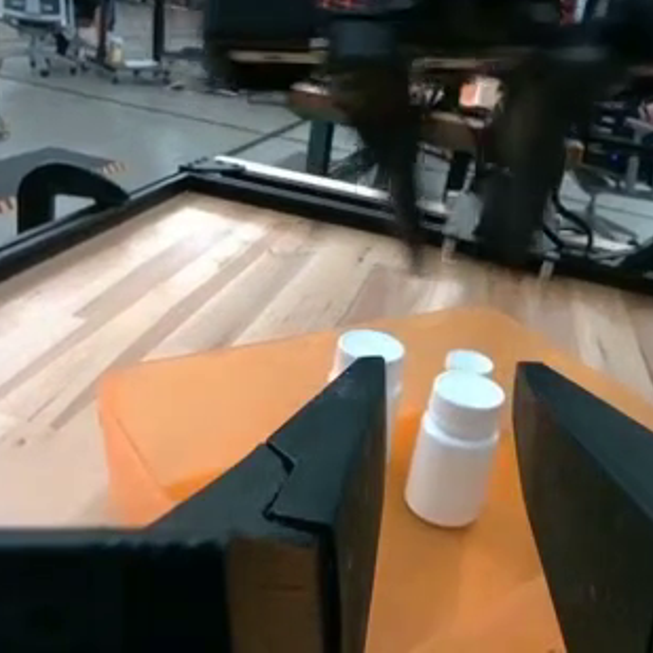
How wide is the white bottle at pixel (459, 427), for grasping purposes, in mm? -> 39 millimetres
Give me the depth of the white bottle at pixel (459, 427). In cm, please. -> 33.6 centimetres
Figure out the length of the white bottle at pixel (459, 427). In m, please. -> 0.080 metres
